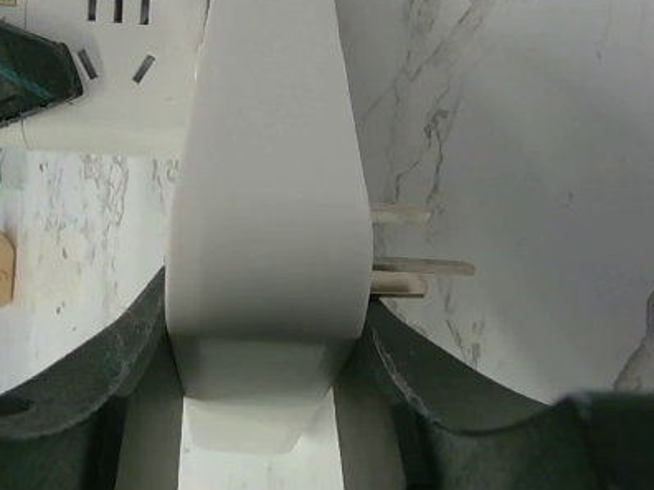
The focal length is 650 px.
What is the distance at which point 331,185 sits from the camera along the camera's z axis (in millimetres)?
103

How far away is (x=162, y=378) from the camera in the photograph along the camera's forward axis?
99 millimetres

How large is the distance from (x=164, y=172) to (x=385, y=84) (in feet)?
0.48

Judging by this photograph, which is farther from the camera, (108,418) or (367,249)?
(367,249)

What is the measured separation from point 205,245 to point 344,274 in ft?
0.07

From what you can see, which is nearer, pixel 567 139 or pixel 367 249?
pixel 367 249

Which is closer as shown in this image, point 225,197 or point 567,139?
point 225,197

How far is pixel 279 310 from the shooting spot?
10.1 cm

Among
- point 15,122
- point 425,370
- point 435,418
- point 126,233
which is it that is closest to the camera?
point 435,418

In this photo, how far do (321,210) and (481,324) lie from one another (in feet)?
0.23

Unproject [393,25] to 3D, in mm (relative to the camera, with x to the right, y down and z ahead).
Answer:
(18, -60, 173)

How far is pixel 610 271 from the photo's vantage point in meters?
0.13

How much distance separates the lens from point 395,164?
0.18 metres

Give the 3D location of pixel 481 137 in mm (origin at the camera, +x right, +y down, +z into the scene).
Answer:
(36, -25, 153)

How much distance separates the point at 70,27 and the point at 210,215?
81mm

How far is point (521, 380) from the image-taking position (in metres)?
0.15

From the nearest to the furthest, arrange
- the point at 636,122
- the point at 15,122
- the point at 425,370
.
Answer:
the point at 425,370 → the point at 636,122 → the point at 15,122

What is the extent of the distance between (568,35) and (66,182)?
1.151 ft

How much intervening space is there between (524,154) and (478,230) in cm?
2.1

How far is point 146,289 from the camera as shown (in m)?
0.13

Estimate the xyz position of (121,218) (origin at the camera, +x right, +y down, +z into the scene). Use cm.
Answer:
(-10.8, -1.4, 33.2)

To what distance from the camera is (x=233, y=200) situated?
98mm

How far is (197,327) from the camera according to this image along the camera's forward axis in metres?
0.10
